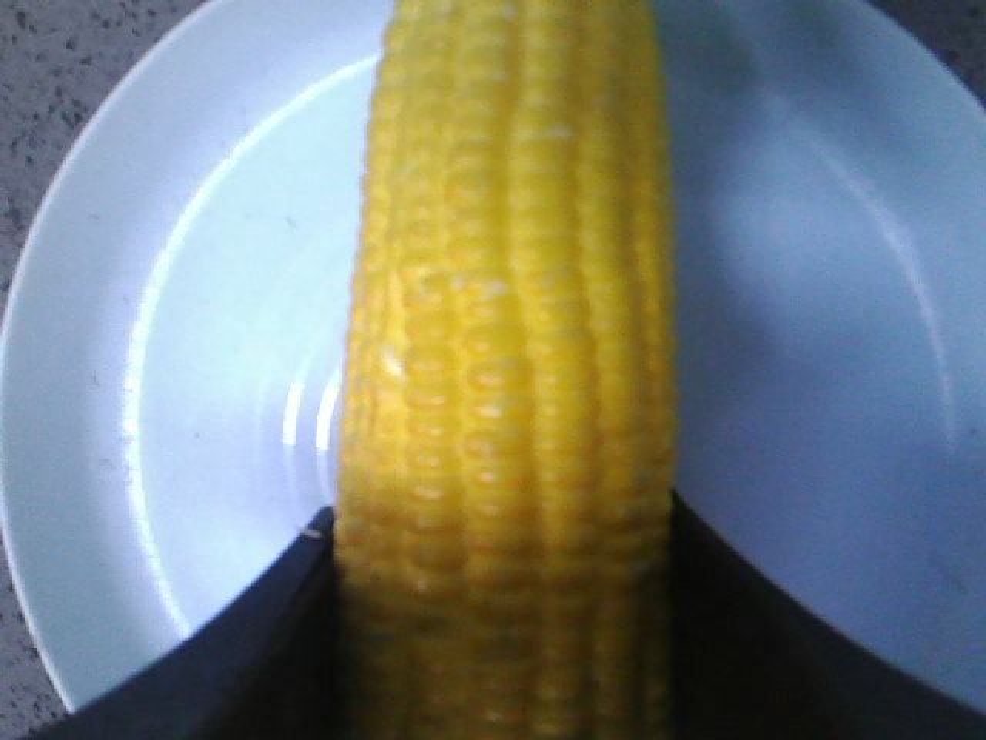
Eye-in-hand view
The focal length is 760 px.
Keeping the gripper fixed, to line up with it the plate at (176, 315) would have to be pushed in this view to the right.
In this shot, the vertical image direction of the corn with respect to the plate at (176, 315) is down.
The corn is placed, relative to the plate at (176, 315), to the right in this shot.
the corn is the destination; in depth from the camera, the plate at (176, 315) goes closer
